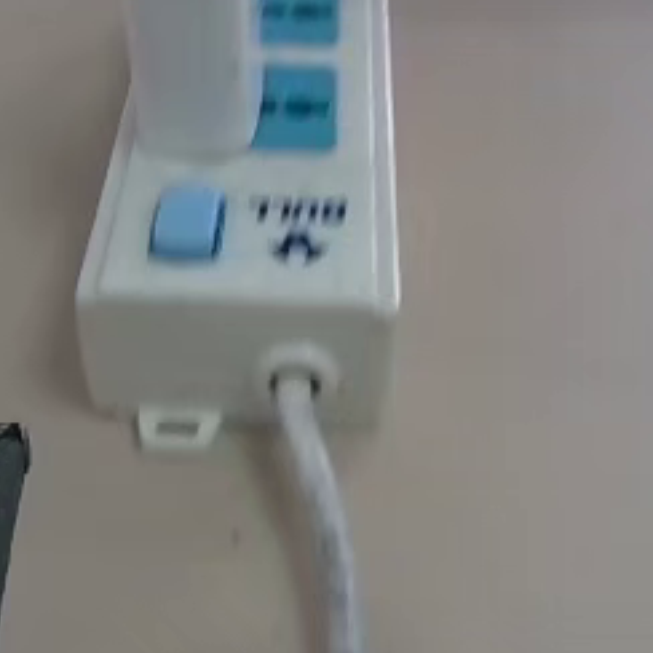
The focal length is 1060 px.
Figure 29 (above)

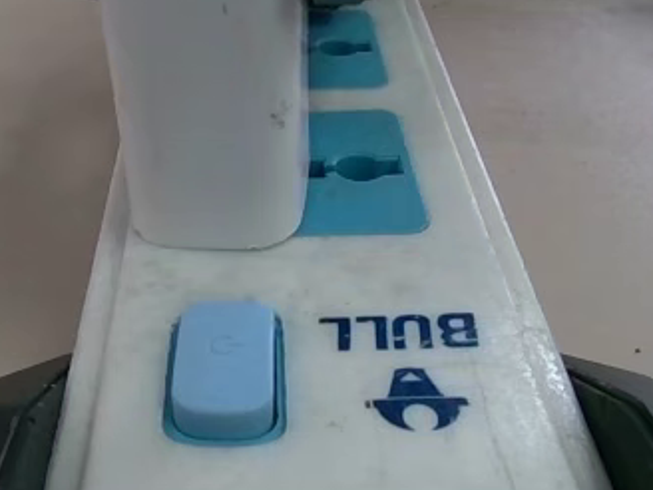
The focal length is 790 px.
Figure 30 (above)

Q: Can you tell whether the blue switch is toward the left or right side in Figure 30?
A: left
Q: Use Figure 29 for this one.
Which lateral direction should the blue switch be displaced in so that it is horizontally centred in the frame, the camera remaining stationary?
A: right
